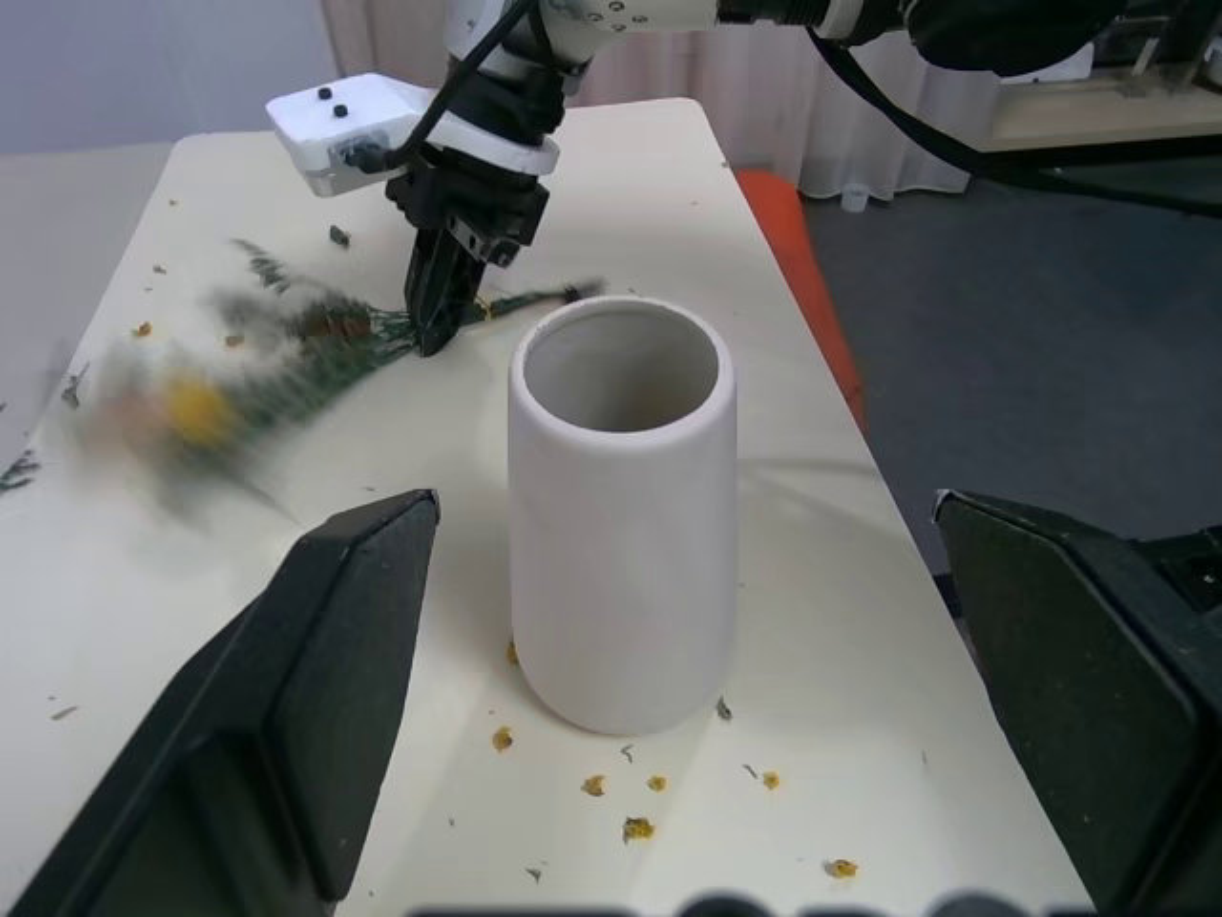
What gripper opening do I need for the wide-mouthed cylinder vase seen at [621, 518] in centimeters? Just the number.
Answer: 6.3
